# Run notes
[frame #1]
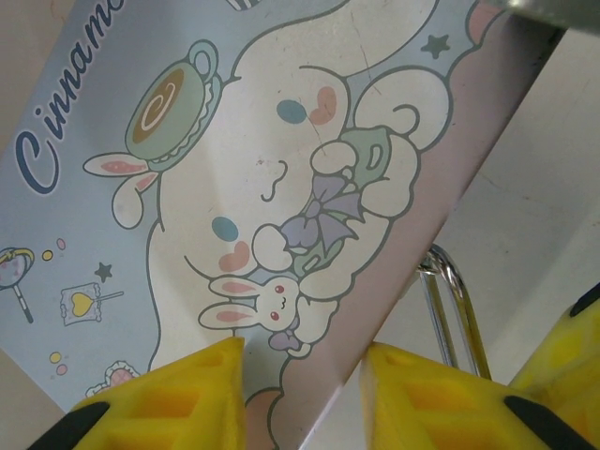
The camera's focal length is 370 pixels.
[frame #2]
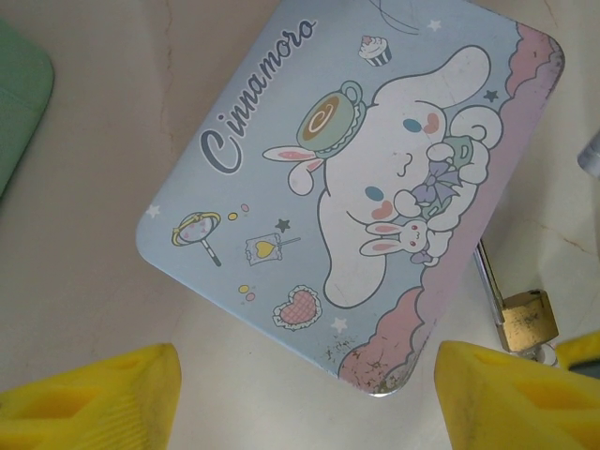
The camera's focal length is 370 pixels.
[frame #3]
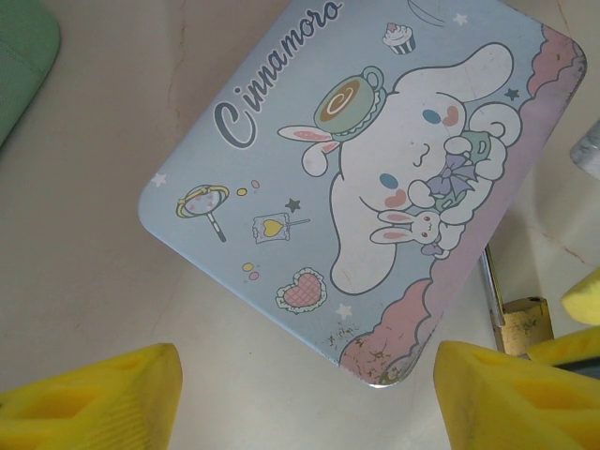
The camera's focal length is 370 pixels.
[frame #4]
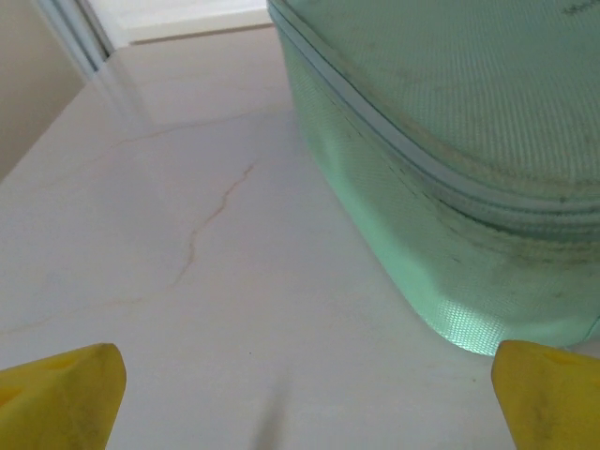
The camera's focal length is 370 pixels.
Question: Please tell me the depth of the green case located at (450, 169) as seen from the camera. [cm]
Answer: Its depth is about 9.6 centimeters.

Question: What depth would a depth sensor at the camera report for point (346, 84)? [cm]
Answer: The camera is 12.8 centimeters from point (346, 84).

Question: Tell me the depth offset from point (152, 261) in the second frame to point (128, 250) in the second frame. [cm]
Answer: Point (128, 250) in the second frame sits 7.9 centimeters further back.

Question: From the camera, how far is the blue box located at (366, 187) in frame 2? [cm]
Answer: Close to 15.7 centimeters.

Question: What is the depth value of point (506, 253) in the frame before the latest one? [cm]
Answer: 21.9 centimeters or so.

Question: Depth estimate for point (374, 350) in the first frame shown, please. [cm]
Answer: The camera is 8.4 centimeters from point (374, 350) in the first frame shown.

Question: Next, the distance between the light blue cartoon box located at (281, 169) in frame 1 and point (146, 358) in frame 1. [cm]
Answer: It comes to 6.6 centimeters.

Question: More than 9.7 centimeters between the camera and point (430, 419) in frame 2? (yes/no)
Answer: yes

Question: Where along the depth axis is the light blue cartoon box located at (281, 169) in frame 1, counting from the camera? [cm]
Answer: 9.2 centimeters.

